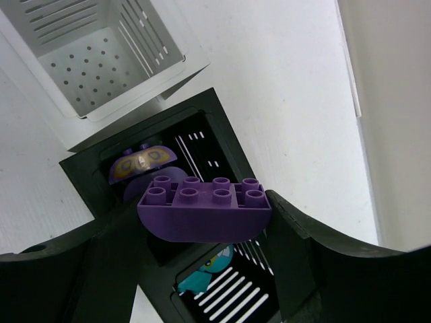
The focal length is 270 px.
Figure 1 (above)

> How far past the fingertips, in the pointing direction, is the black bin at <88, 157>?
0.018 m
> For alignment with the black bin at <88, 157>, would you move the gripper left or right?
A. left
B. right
A
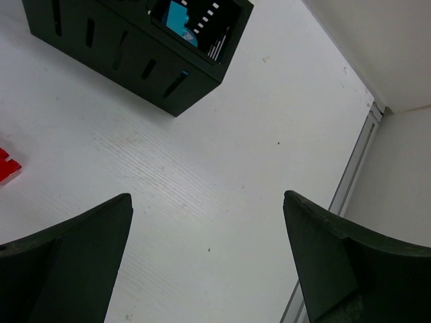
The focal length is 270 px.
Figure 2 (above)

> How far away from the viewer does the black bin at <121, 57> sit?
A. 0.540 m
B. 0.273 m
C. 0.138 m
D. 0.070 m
B
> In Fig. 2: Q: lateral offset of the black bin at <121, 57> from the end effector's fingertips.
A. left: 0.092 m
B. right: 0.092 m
A
